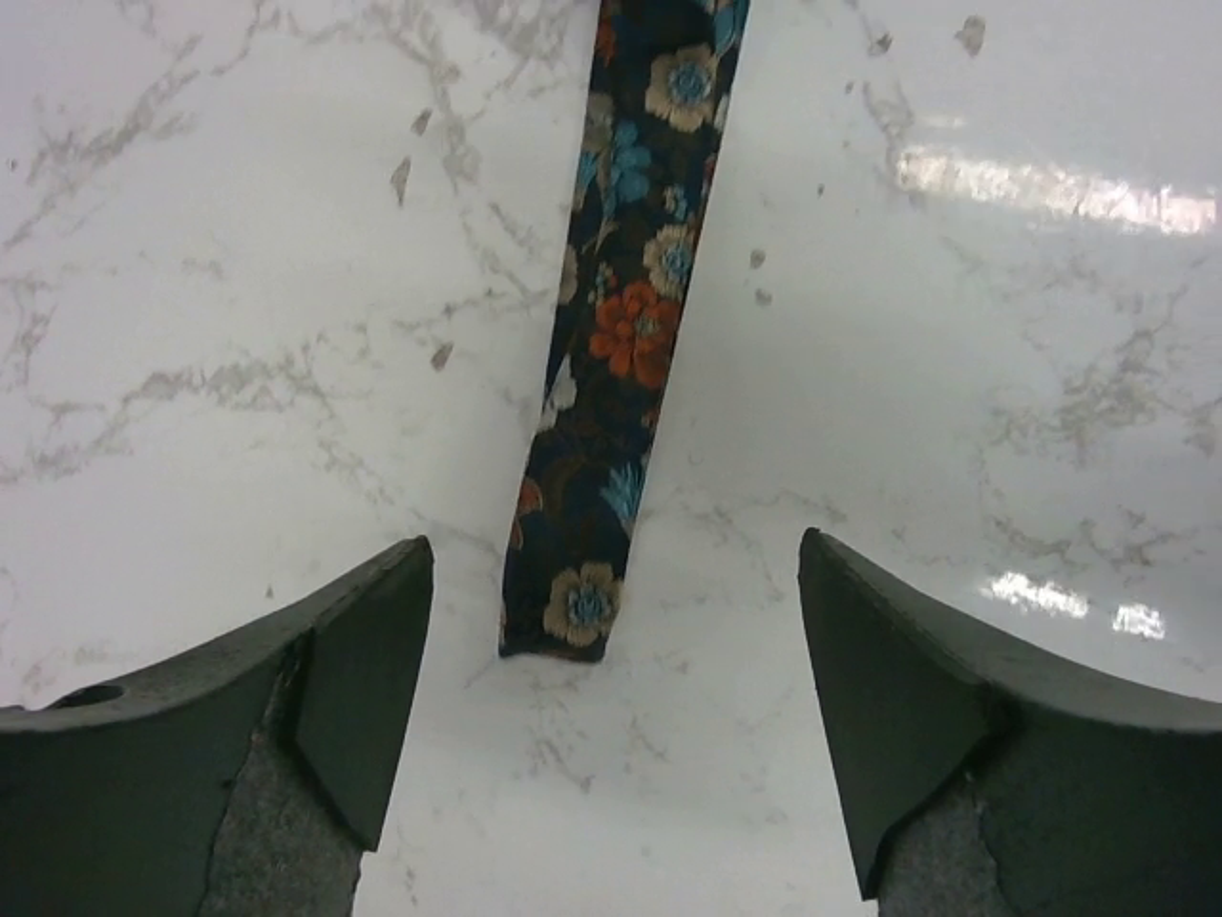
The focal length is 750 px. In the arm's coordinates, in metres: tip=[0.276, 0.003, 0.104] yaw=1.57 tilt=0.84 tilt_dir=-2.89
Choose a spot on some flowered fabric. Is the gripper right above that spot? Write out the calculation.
Flowered fabric: pixel (663, 65)
Going straight down, the gripper lands at: (698, 497)
Error right in the picture ≈ -0.008 m
Error up in the picture ≈ 0.131 m
Picture right, in the arm's axes = (cos(yaw), sin(yaw)) = (cos(1.57), sin(1.57)) = (0.001, 1.000)
Picture up, in the arm's axes = (-sin(yaw), cos(yaw)) = (-1.000, 0.001)
Move = error right × picture right + error up × picture up = -0.008 × (0.001, 1.000) + 0.131 × (-1.000, 0.001) = (-0.131, -0.008) m
Target = tip + move = (0.276, 0.003) + (-0.131, -0.008) = (0.145, -0.005) m
Length of the move = √((-0.131)² + (-0.008)²) = 0.131 m
Lined up (within 0.02 m)? 0.131 ≥ 0.02, so no
